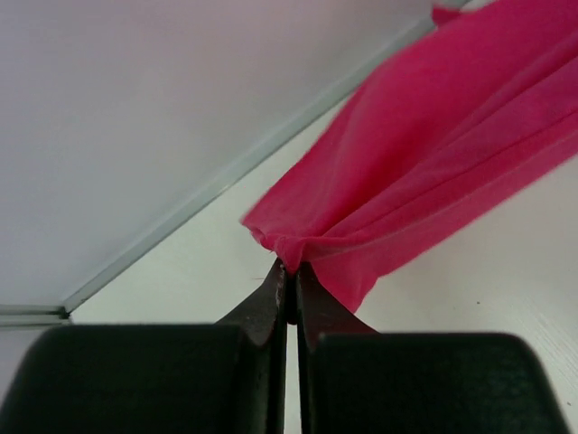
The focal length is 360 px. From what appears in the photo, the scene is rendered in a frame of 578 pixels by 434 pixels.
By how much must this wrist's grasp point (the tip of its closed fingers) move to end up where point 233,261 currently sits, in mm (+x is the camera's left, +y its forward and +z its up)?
(91, 393, -48)

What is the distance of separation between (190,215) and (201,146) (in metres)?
0.129

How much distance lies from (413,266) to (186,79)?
369mm

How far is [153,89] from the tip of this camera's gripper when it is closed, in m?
0.336

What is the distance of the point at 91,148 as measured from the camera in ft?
1.347

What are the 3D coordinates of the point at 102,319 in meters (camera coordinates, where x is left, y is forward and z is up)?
(0.316, 0.579, -0.167)

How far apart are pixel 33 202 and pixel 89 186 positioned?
63 mm

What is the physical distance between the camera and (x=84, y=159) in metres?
0.416

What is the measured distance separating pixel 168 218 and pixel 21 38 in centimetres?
33.2

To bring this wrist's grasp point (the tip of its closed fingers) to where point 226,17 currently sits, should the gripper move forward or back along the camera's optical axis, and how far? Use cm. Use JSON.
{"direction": "forward", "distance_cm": 23.0}

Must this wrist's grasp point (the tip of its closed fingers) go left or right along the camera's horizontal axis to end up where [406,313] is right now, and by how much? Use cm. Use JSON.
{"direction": "right", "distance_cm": 14.9}

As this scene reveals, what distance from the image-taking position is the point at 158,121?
43.5 centimetres

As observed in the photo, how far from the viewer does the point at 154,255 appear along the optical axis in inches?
22.93

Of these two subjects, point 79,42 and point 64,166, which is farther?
point 64,166

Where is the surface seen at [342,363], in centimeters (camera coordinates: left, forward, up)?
(-0.4, 3.2, -1.3)

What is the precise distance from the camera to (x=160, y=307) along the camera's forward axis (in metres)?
0.556

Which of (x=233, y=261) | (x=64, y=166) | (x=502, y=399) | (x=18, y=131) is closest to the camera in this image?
(x=502, y=399)

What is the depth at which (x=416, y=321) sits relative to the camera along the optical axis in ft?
1.494

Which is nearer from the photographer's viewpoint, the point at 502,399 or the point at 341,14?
the point at 502,399

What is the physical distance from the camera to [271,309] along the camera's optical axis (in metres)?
0.089

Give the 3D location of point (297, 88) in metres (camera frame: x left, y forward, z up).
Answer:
(-0.005, 0.530, 0.195)

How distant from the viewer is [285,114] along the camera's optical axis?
22.08 inches

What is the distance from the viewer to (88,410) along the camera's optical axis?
0.097ft

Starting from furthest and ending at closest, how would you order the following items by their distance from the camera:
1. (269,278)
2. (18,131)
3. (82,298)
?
1. (82,298)
2. (18,131)
3. (269,278)

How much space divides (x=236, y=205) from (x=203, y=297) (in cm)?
15.1
